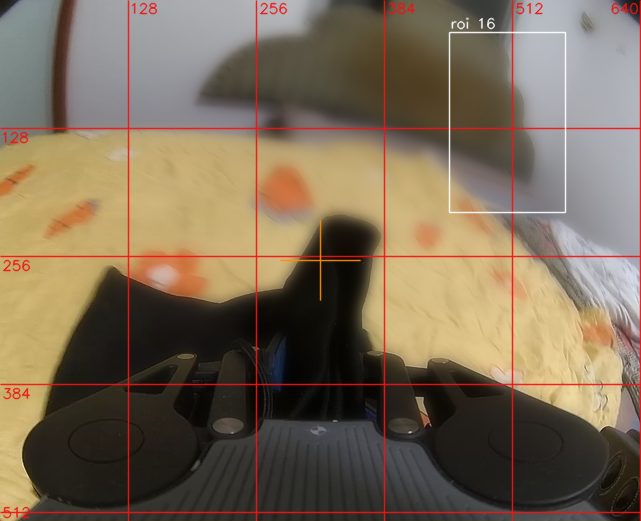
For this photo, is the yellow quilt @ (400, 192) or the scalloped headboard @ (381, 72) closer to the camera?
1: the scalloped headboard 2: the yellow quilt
2
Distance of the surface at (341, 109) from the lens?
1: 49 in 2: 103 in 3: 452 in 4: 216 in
1
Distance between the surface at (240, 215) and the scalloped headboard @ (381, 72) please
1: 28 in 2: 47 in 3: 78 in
2
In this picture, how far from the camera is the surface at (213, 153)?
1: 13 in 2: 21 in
2
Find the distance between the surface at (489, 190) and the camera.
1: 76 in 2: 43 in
2
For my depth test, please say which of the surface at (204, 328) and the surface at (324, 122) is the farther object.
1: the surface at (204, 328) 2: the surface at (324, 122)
2
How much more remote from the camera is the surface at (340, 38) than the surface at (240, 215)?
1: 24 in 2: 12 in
1
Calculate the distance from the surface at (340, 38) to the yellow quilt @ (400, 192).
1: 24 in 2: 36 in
2
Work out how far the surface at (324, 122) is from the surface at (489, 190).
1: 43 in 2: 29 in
2
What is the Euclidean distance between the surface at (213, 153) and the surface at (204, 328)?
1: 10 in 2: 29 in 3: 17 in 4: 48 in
3
